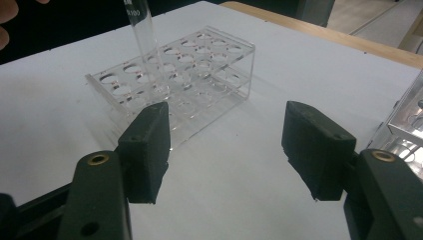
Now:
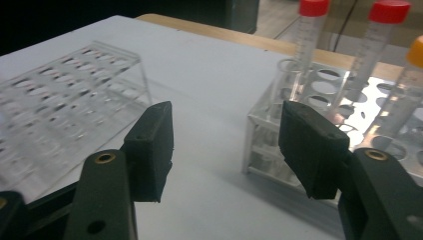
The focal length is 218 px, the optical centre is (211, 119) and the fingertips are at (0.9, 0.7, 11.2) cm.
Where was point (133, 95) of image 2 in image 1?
[236, 83]
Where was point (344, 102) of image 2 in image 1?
out of view
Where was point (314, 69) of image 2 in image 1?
out of view
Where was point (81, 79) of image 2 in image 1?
[202, 62]
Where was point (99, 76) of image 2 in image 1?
[217, 61]
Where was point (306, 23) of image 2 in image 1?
out of view
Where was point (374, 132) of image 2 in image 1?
out of view
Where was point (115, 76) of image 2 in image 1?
[231, 64]
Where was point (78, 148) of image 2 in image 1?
[189, 125]
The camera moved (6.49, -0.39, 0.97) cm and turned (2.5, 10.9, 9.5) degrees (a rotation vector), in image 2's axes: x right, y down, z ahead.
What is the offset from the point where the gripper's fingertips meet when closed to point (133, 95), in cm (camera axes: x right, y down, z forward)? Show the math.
Same point in image 1: (236, 83)
Lens distortion: small
Corrected for the turn = (236, 83) rotated by (-2.5, -10.9, -9.5) degrees = (189, 93)
Disparity in x = 189 - 133 = 56 px
Pixels from centre = 189 - 211 = -22 px
Depth = (focal length * move right - pixels from centre * move ahead) / disparity = (218 * 6.49 - (-22) * 0.97) / 56 = (1414.82 - (-21.34)) / 56 = 1436.16 / 56 = 25.6 cm
Right of the camera = (x - centre x) * depth / focal length = (133 - 211) * 25.6 / 218 = -9.2 cm
Down from the camera = (y - centre y) * depth / focal length = (95 - 119) * 25.6 / 218 = -2.8 cm
Offset = (right, down, depth) - fingertips = (-9.2, -2.8, 25.6) - (0.9, 0.7, 11.2) = (-10.1, -3.5, 14.4) cm
Would closing now pinch that exact spot? no
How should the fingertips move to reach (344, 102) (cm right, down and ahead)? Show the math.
Same point in image 1: out of view, so can't triangulate
Estimated depth ≈ 16.4 cm
Right of the camera = (x - centre x) * depth / focal length = (344 - 211) * 16.4 / 218 = 10.0 cm
Down from the camera = (y - centre y) * depth / focal length = (102 - 119) * 16.4 / 218 = -1.3 cm
Offset = (right, down, depth) - fingertips = (10.0, -1.3, 16.4) - (0.9, 0.7, 11.2) = (9.1, -2.0, 5.2) cm
Would closing now pinch that exact spot? no
